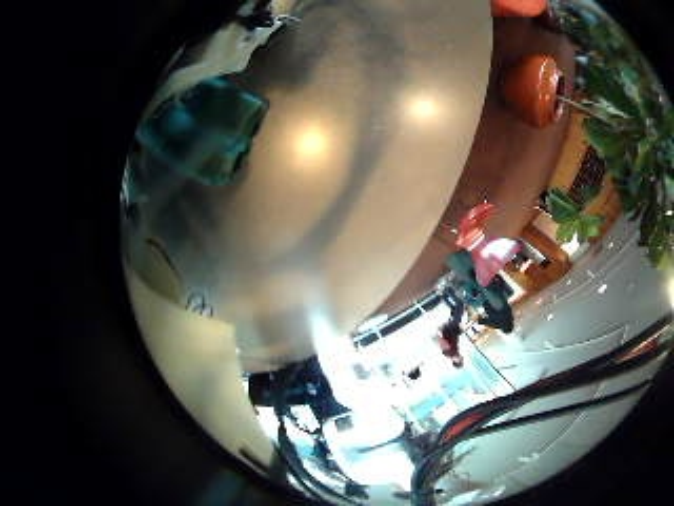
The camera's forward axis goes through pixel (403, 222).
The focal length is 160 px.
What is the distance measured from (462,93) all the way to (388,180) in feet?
0.266

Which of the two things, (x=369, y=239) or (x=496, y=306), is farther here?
(x=496, y=306)

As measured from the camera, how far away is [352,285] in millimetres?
150

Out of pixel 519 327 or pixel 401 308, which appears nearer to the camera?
pixel 401 308

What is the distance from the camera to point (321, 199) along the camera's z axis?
8.2cm

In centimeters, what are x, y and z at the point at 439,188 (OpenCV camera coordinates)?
(3.0, -3.0, 13.4)

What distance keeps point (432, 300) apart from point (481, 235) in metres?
2.478

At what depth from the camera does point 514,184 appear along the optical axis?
2.373m

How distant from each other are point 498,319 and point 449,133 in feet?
8.344

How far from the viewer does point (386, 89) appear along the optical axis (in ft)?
0.212

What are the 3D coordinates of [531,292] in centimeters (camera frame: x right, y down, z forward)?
(558.0, 303.0, 536.7)

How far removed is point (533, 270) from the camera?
5789mm

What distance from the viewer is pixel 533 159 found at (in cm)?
230.5

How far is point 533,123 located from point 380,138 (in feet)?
5.135

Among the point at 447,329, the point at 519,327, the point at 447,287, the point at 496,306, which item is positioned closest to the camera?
the point at 496,306

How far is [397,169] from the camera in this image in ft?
0.325

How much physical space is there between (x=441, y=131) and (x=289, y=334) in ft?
0.875

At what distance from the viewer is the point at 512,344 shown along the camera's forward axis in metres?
3.471

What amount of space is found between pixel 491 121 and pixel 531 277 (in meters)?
7.566

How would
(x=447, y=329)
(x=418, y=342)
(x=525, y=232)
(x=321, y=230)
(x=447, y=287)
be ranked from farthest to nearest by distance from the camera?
(x=525, y=232) > (x=447, y=287) > (x=418, y=342) > (x=447, y=329) > (x=321, y=230)

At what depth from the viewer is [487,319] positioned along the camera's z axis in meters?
1.870

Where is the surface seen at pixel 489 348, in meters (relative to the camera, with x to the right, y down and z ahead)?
(2.676, 3.962, 3.719)

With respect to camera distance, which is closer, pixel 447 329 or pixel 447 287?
pixel 447 329
